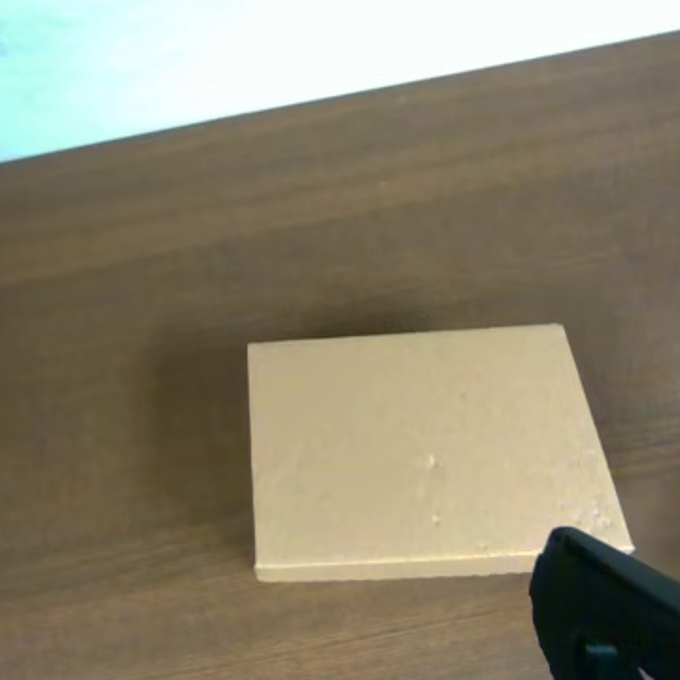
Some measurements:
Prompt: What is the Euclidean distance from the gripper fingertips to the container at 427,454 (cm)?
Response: 27.4cm

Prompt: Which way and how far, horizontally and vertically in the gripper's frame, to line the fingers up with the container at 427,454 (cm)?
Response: 10.1cm to the right, then 13.8cm down

